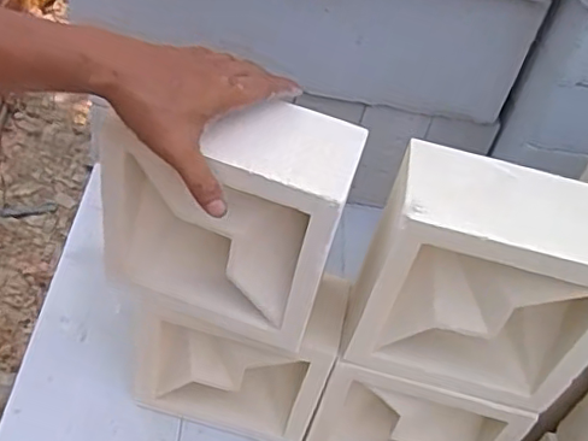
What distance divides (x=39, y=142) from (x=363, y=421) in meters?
1.372

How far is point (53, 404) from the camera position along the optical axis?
0.748 meters

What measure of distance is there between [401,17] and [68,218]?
3.595 ft

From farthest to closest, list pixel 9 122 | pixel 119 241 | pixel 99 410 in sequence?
1. pixel 9 122
2. pixel 99 410
3. pixel 119 241

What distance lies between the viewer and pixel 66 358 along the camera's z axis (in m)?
0.785

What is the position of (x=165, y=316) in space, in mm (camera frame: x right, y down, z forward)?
(-124, 92, 649)

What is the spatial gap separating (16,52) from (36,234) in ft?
4.139

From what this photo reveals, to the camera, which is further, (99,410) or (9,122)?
(9,122)

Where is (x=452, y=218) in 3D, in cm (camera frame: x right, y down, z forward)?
(11.8, -0.1, 50.6)

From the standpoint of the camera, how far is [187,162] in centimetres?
47.8

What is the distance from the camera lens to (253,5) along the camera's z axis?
2.755 feet

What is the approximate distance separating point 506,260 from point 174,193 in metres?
0.261

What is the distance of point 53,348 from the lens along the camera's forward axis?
2.608 ft

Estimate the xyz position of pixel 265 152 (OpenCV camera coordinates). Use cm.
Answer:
(-2.2, -5.3, 52.1)

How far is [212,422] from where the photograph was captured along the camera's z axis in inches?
29.97

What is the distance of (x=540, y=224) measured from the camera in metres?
0.512

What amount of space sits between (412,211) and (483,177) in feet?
0.262

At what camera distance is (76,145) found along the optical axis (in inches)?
72.22

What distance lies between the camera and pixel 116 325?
824 millimetres

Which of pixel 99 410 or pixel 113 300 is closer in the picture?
pixel 99 410

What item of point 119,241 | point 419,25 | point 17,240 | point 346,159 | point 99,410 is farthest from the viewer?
point 17,240

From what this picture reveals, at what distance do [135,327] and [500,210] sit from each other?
483 mm

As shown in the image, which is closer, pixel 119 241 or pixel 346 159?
pixel 346 159
